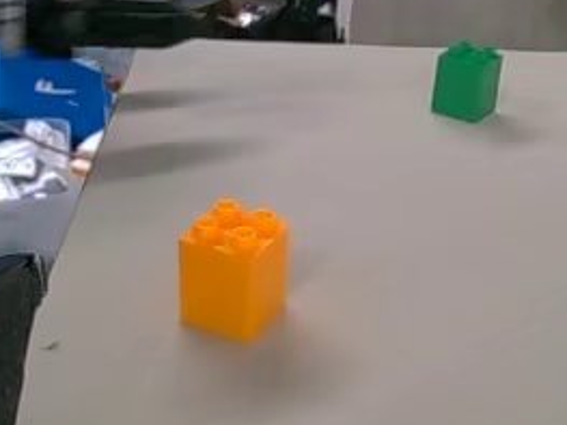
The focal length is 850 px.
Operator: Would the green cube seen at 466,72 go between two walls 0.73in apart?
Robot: No.
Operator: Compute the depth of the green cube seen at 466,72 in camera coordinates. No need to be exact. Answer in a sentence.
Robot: The green cube seen at 466,72 has a depth from the camera of 21in.
